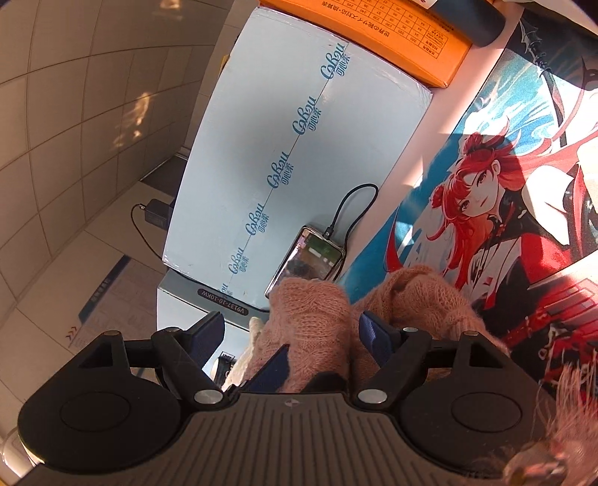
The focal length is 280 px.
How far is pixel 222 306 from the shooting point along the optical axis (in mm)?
562

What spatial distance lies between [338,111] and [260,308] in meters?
0.36

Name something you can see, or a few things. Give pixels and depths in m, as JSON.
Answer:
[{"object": "anime mat", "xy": [505, 187], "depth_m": 0.138}]

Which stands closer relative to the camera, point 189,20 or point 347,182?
point 347,182

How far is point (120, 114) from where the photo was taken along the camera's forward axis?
2167mm

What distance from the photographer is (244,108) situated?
1.117 ft

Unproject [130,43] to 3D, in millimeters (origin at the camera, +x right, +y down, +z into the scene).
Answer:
(-1388, -1795, 1641)

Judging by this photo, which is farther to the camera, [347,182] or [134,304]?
[134,304]

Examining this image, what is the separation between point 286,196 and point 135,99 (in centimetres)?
287.4

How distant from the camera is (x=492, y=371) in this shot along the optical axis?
5.5cm

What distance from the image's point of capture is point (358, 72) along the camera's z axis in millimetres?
300

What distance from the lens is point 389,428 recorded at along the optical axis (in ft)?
0.15

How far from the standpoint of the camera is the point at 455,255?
0.17 m

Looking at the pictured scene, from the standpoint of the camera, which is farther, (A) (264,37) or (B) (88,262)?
(B) (88,262)

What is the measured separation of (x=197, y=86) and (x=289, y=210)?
4.09m

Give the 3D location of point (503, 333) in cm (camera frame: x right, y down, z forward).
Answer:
(10.6, 4.2, 10.4)

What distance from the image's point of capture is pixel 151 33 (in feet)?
5.92

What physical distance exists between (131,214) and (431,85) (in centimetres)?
331.6
